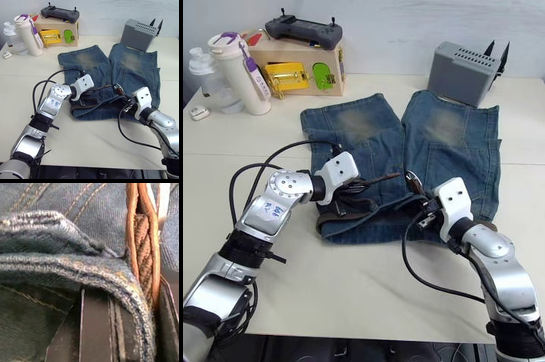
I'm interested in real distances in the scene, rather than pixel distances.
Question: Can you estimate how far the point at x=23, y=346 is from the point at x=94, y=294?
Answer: About 4 centimeters.

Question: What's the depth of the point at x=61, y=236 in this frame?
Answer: About 8 centimeters.

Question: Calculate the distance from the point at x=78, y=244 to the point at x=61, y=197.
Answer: About 9 centimeters.

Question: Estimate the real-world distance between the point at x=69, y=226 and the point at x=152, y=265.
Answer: About 3 centimeters.

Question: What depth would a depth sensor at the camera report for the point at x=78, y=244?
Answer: About 9 centimeters.

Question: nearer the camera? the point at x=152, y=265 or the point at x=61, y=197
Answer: The point at x=152, y=265.

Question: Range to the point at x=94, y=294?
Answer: About 7 centimeters.

